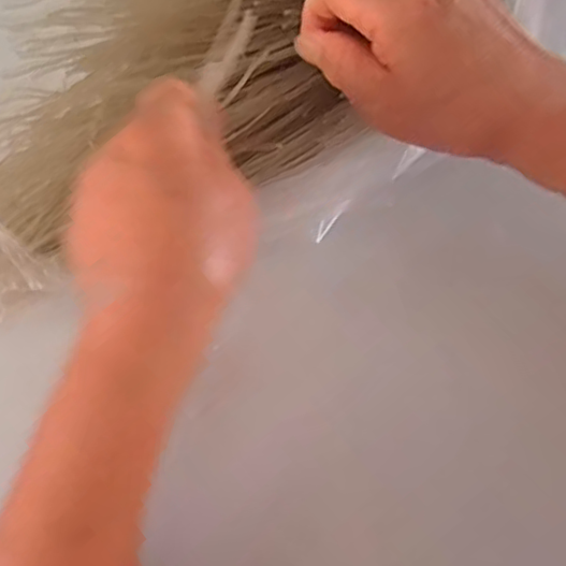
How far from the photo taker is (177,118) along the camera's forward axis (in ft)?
0.786

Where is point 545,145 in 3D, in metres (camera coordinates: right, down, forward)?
(0.106, -0.058, 0.291)

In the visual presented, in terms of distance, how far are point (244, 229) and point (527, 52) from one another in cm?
14.5

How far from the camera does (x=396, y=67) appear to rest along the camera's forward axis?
0.286 m

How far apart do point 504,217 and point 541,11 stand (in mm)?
101

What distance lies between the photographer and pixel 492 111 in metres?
0.288

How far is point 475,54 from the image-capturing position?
27.9 centimetres

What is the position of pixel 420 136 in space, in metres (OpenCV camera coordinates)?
(0.059, -0.066, 0.302)

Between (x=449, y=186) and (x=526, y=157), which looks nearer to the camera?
(x=526, y=157)

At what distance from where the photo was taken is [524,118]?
0.286 meters

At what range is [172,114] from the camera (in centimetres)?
23.9

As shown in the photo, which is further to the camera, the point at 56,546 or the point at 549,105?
the point at 549,105

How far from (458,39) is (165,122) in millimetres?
126

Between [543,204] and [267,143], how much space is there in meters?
0.133

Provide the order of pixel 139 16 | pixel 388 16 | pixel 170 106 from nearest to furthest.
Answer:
pixel 170 106 < pixel 388 16 < pixel 139 16

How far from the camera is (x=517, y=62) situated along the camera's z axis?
0.928 feet

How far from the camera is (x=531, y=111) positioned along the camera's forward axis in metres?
0.284

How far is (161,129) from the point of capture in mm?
231

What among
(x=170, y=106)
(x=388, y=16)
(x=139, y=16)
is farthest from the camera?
(x=139, y=16)

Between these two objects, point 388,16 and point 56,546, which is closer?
point 56,546

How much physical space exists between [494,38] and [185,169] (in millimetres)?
143

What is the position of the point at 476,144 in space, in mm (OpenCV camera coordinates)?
(81, -61, 299)

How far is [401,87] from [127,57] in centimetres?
13.7
